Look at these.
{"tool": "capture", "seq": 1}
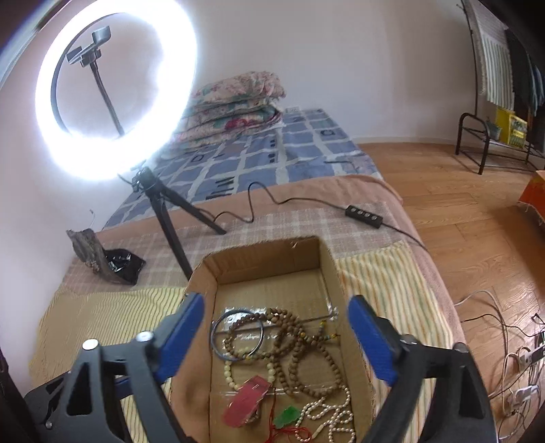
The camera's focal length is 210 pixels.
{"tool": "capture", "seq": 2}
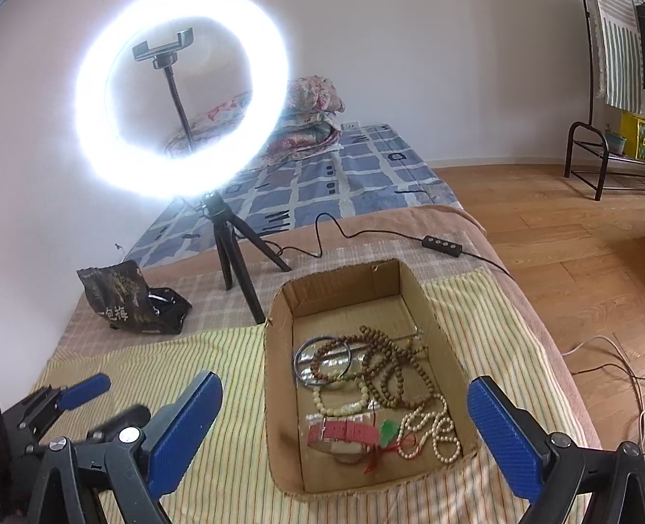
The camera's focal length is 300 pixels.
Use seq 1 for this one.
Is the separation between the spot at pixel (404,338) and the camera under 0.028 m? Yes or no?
no
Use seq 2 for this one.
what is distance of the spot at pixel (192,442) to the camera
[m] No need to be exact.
roughly 0.08 m
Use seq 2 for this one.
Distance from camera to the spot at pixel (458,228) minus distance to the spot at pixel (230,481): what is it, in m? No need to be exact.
roughly 0.28 m
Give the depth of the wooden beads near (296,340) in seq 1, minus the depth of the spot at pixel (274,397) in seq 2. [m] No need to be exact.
-0.05 m
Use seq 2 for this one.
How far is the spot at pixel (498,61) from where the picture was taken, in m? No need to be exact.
roughly 1.16 m
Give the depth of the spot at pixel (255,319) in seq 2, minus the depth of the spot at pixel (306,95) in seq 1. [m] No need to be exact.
-0.76 m
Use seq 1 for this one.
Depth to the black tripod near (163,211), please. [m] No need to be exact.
roughly 0.28 m
